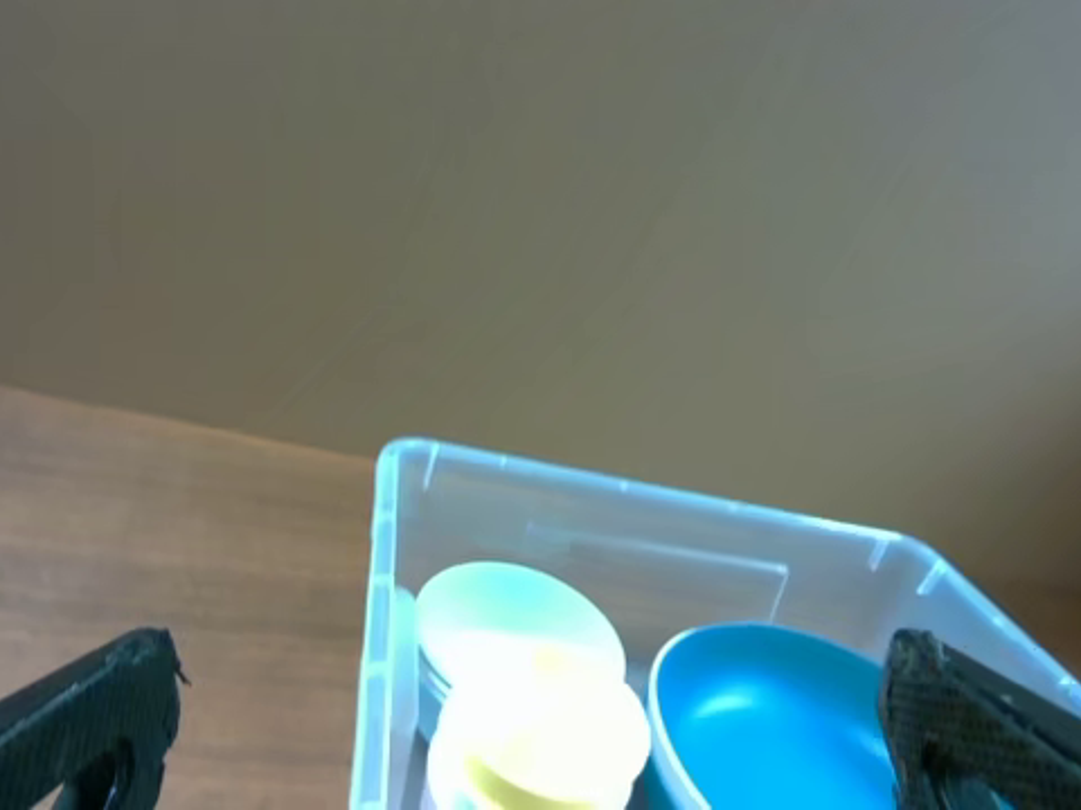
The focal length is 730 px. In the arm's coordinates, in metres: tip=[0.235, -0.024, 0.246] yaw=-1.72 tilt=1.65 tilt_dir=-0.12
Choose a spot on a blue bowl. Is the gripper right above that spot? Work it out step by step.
Blue bowl: pixel (760, 694)
Spot straight below the gripper: below the image
Offset right in the image: about 0.216 m
Offset up in the image: about 0.286 m
Image right, in the arm's axes = (cos(yaw), sin(yaw)) = (cos(-1.72), sin(-1.72)) = (-0.149, -0.989)
Image up, in the arm's axes = (-sin(yaw), cos(yaw)) = (0.989, -0.149)
Move = offset right * image right + offset up * image up = 0.216 * (-0.149, -0.989) + 0.286 * (0.989, -0.149) = (0.251, -0.256) m
Goal = tip + move = (0.235, -0.024) + (0.251, -0.256) = (0.486, -0.280) m
Distance to move = sqrt(0.251^2 + (-0.256)^2) = 0.359 m
Lined up (within 0.02 m)? 0.359 >= 0.02, so no
